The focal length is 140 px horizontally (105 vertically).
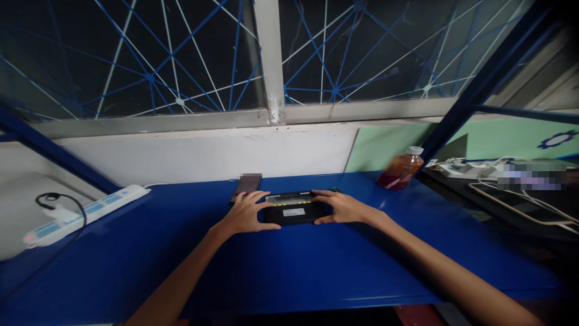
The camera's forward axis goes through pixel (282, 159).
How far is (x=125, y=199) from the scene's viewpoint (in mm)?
468

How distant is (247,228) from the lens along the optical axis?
0.296m

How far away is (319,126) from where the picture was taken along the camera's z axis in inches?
17.78

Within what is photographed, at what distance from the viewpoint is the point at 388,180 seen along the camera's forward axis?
0.428 metres

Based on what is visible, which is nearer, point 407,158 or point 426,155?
point 407,158

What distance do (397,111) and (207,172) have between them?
2.454 feet

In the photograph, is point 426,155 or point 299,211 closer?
point 299,211

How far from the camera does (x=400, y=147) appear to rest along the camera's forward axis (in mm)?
472

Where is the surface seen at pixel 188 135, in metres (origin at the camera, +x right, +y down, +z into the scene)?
(-0.298, -0.101, 0.443)

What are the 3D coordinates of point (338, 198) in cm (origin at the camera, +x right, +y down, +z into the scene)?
(13.1, 11.9, 32.2)

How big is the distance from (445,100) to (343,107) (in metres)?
0.367

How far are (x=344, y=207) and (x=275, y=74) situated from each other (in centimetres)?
46.4

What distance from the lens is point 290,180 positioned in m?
0.539

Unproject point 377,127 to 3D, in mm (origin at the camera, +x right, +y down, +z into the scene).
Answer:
(288, -129, 420)

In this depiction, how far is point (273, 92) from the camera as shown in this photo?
1.303ft

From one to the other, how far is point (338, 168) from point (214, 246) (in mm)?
476

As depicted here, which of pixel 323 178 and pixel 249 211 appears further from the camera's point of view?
pixel 323 178

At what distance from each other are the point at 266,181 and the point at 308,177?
0.167m

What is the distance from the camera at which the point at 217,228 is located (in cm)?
29.0

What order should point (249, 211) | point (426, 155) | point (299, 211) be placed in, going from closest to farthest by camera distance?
point (249, 211), point (299, 211), point (426, 155)

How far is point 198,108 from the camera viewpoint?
0.431 m

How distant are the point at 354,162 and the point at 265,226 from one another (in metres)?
0.408

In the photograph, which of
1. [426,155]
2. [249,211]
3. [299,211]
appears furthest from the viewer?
[426,155]
